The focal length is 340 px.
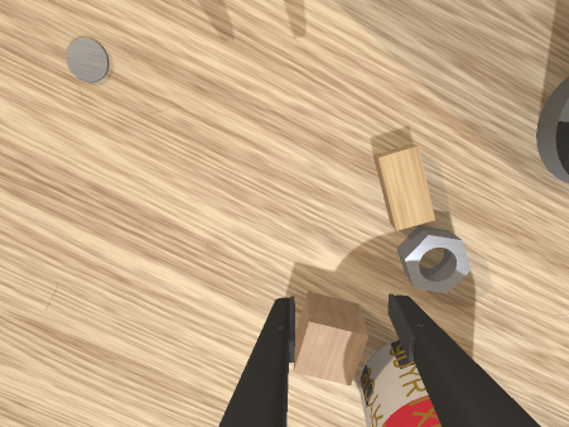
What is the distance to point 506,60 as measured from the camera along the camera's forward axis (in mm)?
175

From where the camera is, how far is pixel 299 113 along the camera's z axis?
187 millimetres

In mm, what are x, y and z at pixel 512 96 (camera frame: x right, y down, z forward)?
(121, -62, 180)

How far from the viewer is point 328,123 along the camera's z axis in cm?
18.8

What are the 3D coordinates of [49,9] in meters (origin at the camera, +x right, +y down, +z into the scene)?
(-0.122, -0.106, 0.179)

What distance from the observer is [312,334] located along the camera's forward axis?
186 mm

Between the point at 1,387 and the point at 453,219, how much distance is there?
32.2cm

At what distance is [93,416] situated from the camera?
250 mm

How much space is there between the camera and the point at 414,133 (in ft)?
0.614

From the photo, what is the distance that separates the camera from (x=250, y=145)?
0.193 m

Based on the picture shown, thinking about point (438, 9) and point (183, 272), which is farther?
point (183, 272)

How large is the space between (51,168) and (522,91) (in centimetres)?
26.6

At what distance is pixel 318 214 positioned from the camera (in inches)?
7.96

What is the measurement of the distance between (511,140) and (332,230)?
0.359 feet

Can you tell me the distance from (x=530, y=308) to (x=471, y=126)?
0.395 ft

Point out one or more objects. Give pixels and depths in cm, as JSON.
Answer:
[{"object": "nut", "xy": [443, 269], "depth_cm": 20.0}, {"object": "coin", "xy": [87, 60], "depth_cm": 18.3}, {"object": "cube", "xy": [329, 339], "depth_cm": 18.7}, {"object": "block", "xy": [404, 186], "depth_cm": 18.2}]
